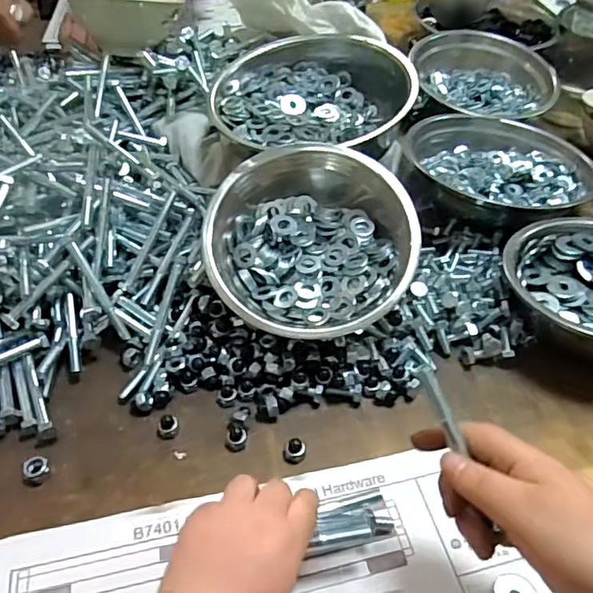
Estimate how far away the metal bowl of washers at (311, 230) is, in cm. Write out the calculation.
Opposite edges: (202, 242), (421, 242)
Real size: about 20.5 cm
Apparent size = 421 - 202 = 219 px
Focal length: about 550 px
Depth = focal length * real size / apparent size = 550 * 20.5 / 219 = 51.5 cm
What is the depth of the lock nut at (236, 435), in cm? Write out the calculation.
Opposite edges: (235, 421), (235, 452)
Real size: about 2.5 cm
Apparent size = 452 - 421 = 31 px
Depth = focal length * real size / apparent size = 550 * 2.5 / 31 = 44.4 cm
